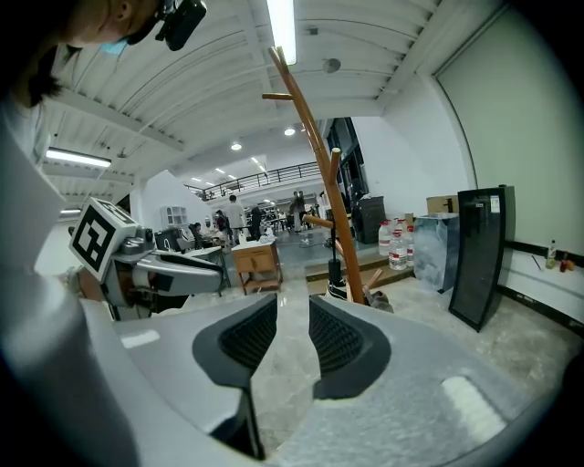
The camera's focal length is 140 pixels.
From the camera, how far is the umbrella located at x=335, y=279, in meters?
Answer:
0.357 meters
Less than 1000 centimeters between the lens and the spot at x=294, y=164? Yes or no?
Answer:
Yes
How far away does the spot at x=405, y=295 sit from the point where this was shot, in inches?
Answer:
46.1 inches
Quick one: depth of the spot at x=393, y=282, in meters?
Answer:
1.463 meters
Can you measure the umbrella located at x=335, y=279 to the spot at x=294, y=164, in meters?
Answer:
6.489 meters
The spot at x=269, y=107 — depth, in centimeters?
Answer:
164.6 centimeters
